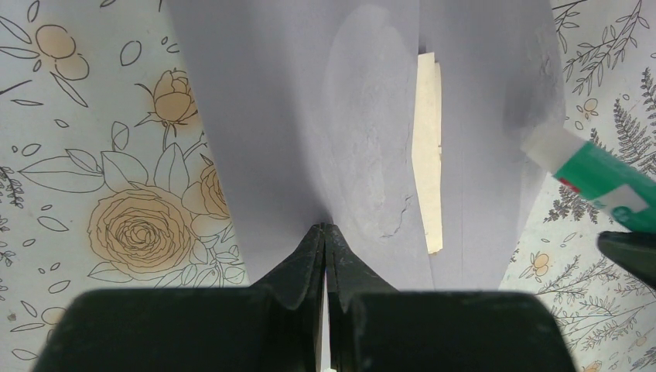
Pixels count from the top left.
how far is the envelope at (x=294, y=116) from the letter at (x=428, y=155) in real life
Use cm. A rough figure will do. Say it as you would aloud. Six centimetres.
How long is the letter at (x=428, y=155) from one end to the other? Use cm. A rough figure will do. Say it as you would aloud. Ten centimetres.
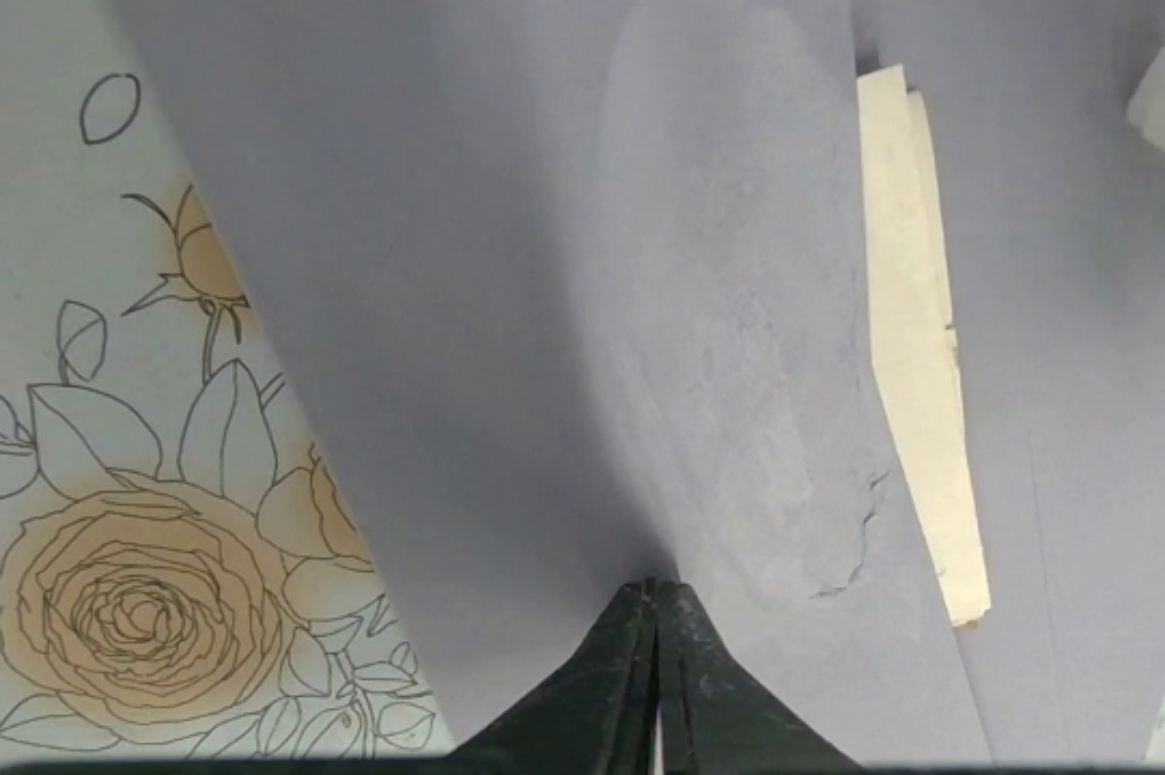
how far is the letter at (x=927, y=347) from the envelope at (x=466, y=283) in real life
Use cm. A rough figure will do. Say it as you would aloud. Seven centimetres.
